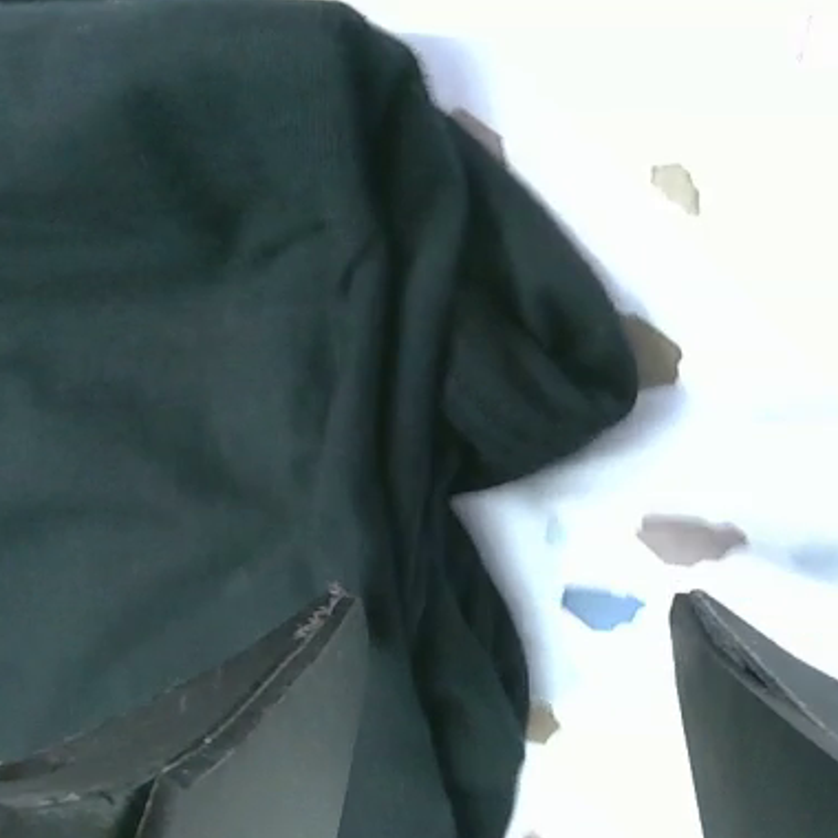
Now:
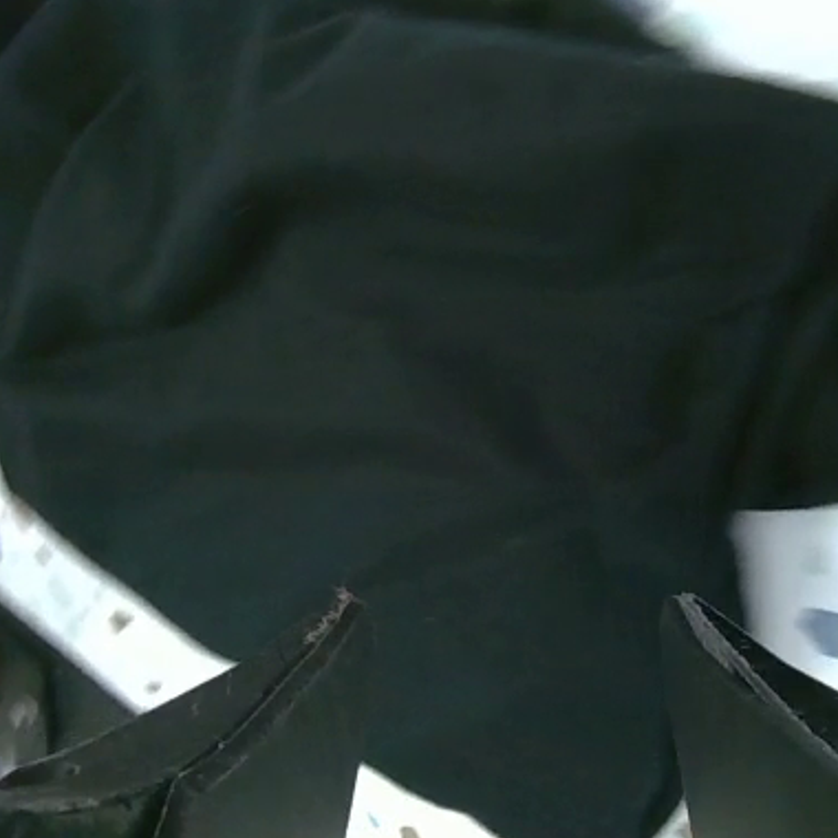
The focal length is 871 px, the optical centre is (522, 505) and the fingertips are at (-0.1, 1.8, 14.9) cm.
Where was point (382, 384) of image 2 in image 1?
[43, 442]
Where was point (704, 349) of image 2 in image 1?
[332, 330]
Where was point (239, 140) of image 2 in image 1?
out of view
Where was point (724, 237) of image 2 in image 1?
[299, 193]
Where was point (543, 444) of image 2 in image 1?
[219, 472]
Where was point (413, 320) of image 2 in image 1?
[45, 365]
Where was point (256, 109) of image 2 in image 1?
out of view
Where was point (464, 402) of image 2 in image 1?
[129, 444]
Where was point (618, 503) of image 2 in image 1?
[302, 523]
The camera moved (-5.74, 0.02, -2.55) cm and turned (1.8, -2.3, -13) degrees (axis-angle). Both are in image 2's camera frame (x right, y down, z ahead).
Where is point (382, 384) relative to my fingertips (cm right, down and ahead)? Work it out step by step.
Same point in image 1: (43, 442)
Lens distortion: small
Corrected for the turn = (43, 442) rotated by (-1.8, 2.3, 13) degrees = (111, 371)
Shift in x = 111 - 382 = -271 px
Pixels from centre = 111 - 522 = -411 px
Depth = (focal length × move right - pixels from centre × move ahead) / shift = (871 × (-5.74) - (-411) × (-2.55)) / (-271) = (-4999.54 - 1048.05) / (-271) = -6047.59 / (-271) = 22.3 cm
Right of the camera = (x - centre x) × depth / focal length = (382 - 522) × 22.3 / 871 = -3.6 cm
Down from the camera = (y - centre y) × depth / focal length = (384 - 505) × 22.3 / 871 = -3.1 cm
Offset = (right, down, depth) - fingertips = (-3.6, -3.1, 22.3) - (-0.1, 1.8, 14.9) = (-3.5, -4.9, 7.4) cm
Would the fingertips close on that exact spot? no
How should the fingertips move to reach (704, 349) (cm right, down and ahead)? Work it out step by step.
Same point in image 1: (332, 330)
Lens distortion: small
Corrected for the turn = (332, 330) rotated by (-1.8, 2.3, 13) degrees = (410, 325)
Shift in x = 410 - 704 = -294 px
Pixels from centre = 410 - 522 = -112 px
Depth = (focal length × move right - pixels from centre × move ahead) / shift = (871 × (-5.74) - (-112) × (-2.55)) / (-294) = (-4999.54 - 285.6) / (-294) = -5285.14 / (-294) = 18.0 cm
Right of the camera = (x - centre x) × depth / focal length = (704 - 522) × 18.0 / 871 = 3.8 cm
Down from the camera = (y - centre y) × depth / focal length = (349 - 505) × 18.0 / 871 = -3.2 cm
Offset = (right, down, depth) - fingertips = (3.8, -3.2, 18.0) - (-0.1, 1.8, 14.9) = (3.9, -5.0, 3.1) cm
Would the fingertips close on that exact spot? no
